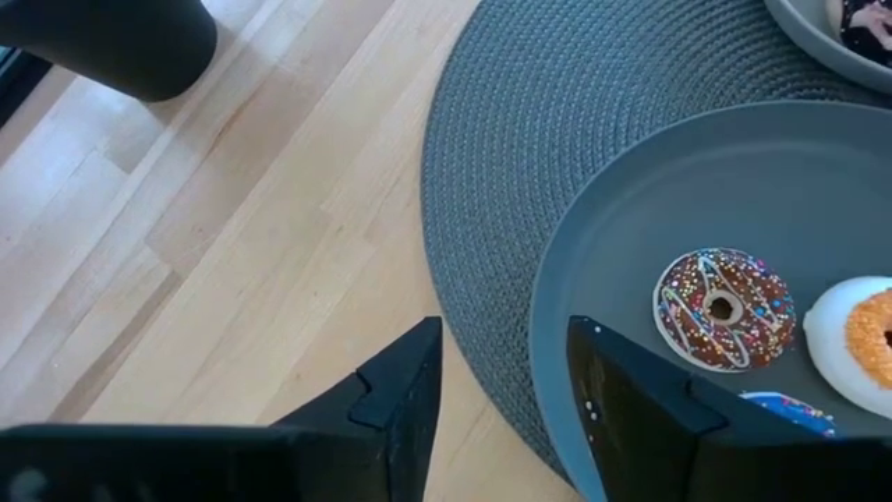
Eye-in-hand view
Operator: Suppose the cream donut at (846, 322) moved straight down the image without any sideways drift. Would it end up in the left half of the frame?
Robot: no
Operator: Which half of the picture (left or right) would you mask so that the cream donut disappears?
Robot: right
